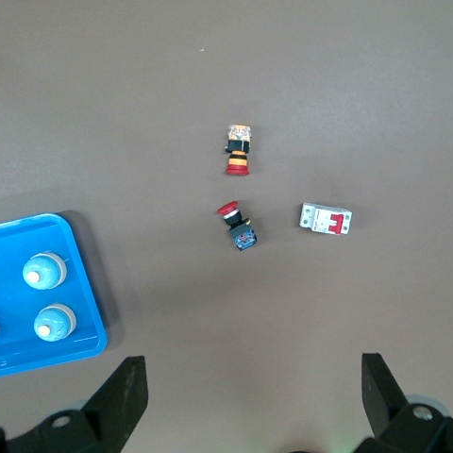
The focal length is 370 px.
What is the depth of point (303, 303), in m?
0.653
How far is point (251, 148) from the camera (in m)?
0.604
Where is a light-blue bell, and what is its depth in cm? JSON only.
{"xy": [44, 271], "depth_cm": 60.7}
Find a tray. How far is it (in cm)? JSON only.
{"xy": [7, 302], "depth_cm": 65.5}
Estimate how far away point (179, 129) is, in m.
0.599
